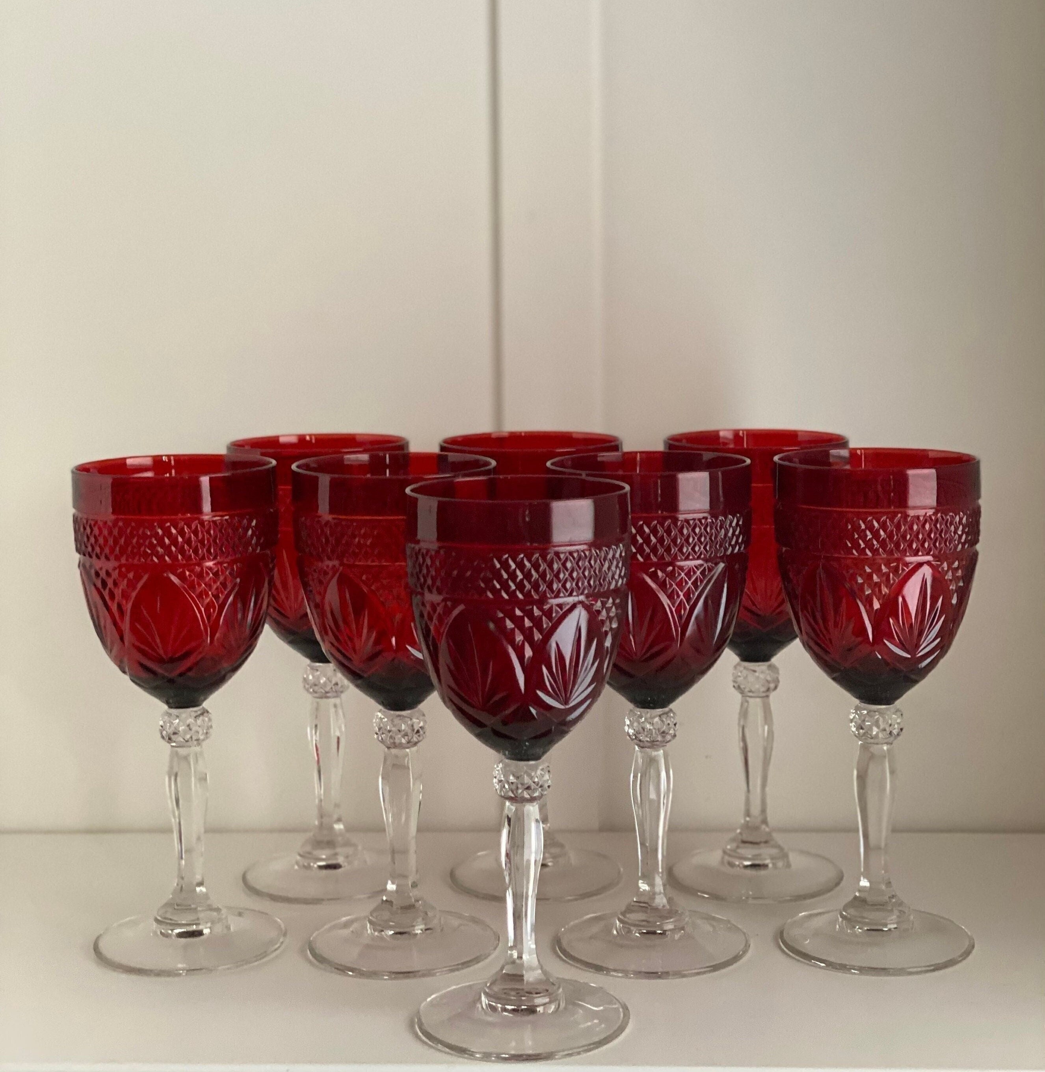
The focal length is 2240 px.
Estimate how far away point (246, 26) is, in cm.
94.8
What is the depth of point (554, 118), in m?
0.944
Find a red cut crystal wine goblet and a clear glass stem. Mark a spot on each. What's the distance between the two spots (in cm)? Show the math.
Red cut crystal wine goblet: at (518, 702), depth ~ 70.3 cm
Clear glass stem: at (522, 893), depth ~ 73.4 cm
Offset across the image ~ 6.5 cm
Depth offset = 73.4 - 70.3 = 3.1 cm
Total distance = sqrt(offset across the image**2 + depth offset**2) = sqrt(6.5**2 + 3.1**2) = 7.2 cm
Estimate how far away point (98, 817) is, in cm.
98.8
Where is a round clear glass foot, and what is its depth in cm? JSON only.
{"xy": [522, 1028], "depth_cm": 73.4}
